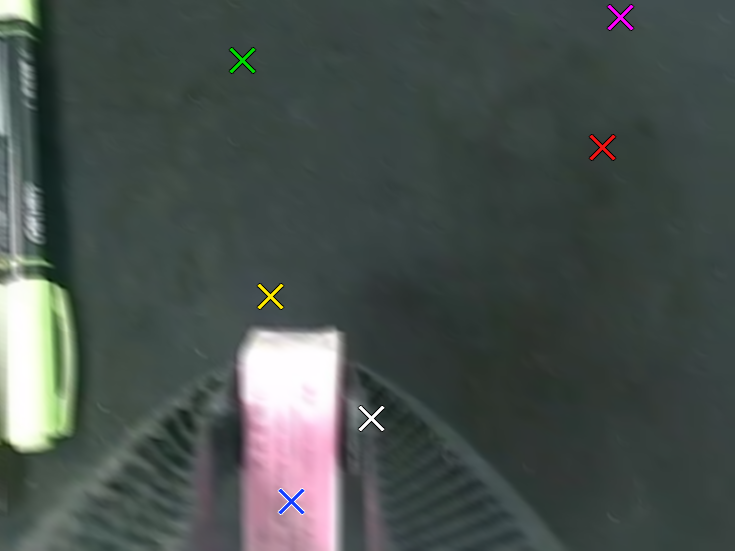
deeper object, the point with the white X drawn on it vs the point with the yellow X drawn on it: point with the yellow X drawn on it
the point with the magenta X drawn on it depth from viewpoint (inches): 10
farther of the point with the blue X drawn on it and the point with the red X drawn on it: point with the red X drawn on it
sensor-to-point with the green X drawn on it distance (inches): 8
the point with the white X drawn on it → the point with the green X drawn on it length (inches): 5
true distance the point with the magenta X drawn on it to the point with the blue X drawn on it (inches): 8
